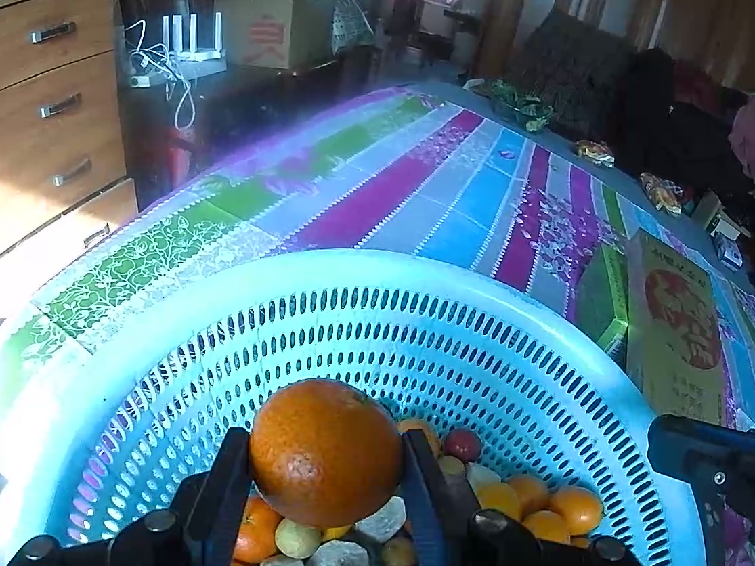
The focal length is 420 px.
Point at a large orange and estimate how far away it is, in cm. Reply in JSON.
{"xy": [326, 451], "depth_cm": 9.7}
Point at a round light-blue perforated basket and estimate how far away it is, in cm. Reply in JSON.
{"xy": [394, 319], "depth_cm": 26.7}
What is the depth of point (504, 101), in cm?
90.5
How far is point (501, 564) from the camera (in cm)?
6.1
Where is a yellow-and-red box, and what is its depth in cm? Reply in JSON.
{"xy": [675, 332], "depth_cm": 27.7}
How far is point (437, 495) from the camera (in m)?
0.084
